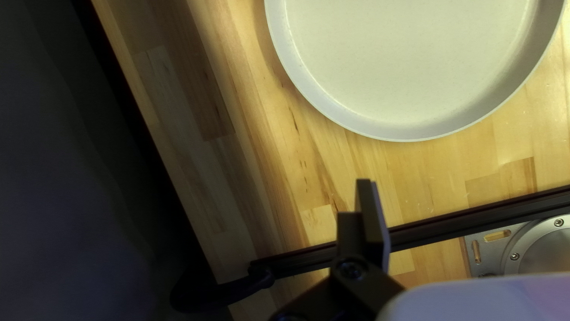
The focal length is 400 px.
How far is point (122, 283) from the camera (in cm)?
44.1
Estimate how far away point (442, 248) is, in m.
0.436
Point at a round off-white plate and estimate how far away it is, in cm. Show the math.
Position in the image: (408, 58)
Edges: (282, 63), (537, 63)
Size in the image = 537 − 282 = 255 px
Physical size ≈ 22.4 cm
Depth = focal length × physical size ÷ size in the image = 400 × 22.4 ÷ 255 = 35.1 cm
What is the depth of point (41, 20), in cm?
42.5
